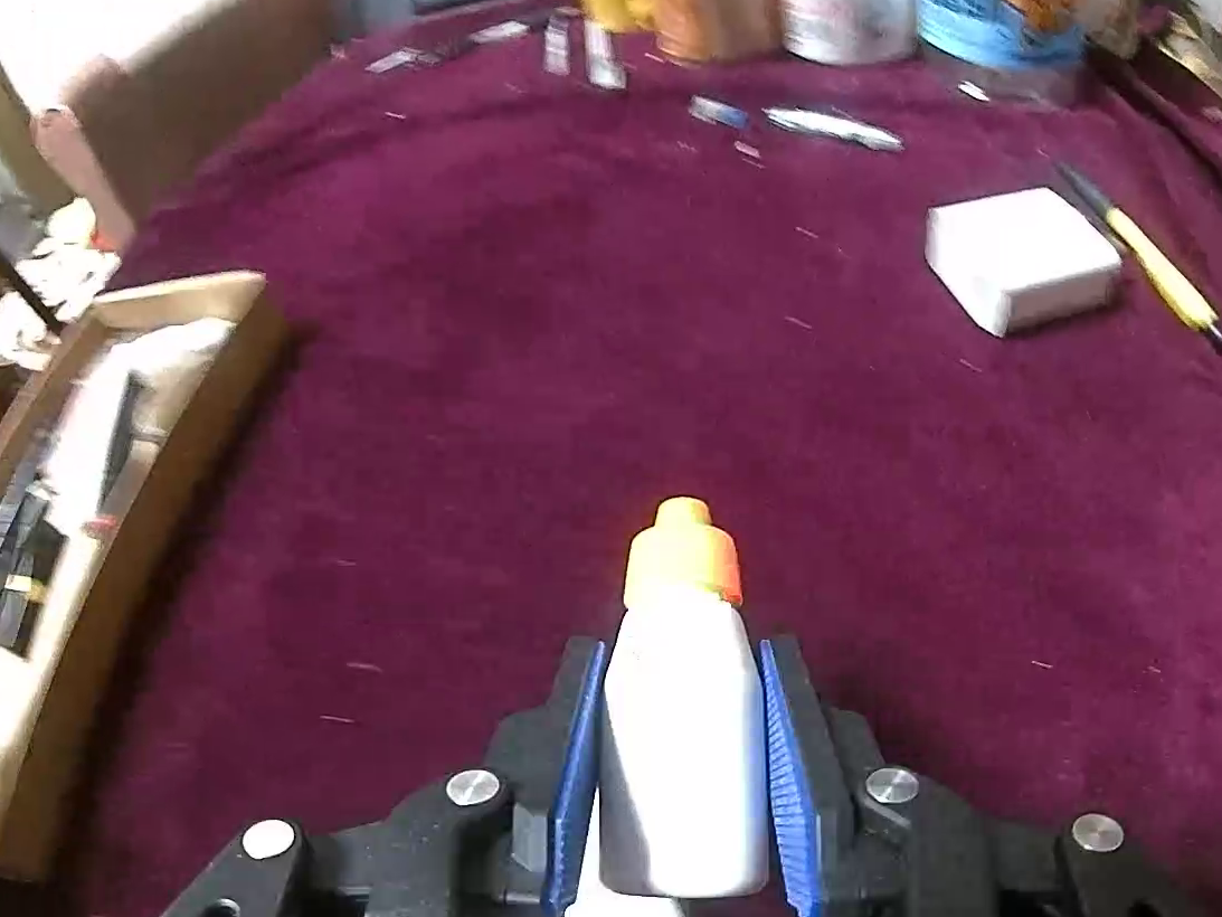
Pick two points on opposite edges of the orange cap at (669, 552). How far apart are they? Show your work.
True size ≈ 2.0 cm
Endpoints: (630, 553), (735, 551)
Size in pixels = √((735 − 630)² + (553 − 551)²) = 105 px
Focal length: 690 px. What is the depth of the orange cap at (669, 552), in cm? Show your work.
Depth = focal length × true size / size in pixels = 690 × 2.0 / 105 = 13.1 cm
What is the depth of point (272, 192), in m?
0.407
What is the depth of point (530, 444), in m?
0.229
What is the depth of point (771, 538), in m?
0.194
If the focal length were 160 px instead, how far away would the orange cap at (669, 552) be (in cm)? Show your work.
Depth = focal length × true size / size in pixels = 160 × 2.0 / 105 = 3.0 cm
